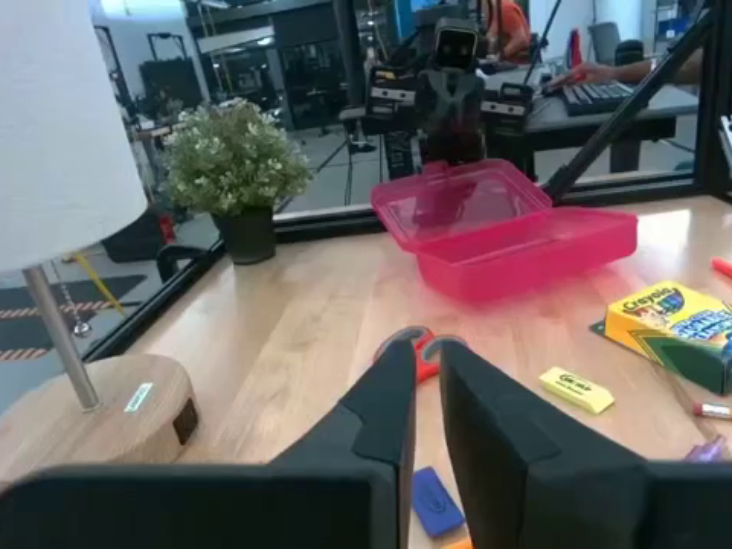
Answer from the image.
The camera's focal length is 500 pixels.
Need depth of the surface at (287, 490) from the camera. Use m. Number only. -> 0.036
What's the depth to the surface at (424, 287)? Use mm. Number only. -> 549
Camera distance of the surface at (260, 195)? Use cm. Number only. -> 63.0
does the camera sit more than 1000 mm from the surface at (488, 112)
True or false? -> False
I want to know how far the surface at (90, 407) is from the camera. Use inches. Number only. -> 14.3
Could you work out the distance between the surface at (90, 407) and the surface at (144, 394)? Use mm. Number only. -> 37
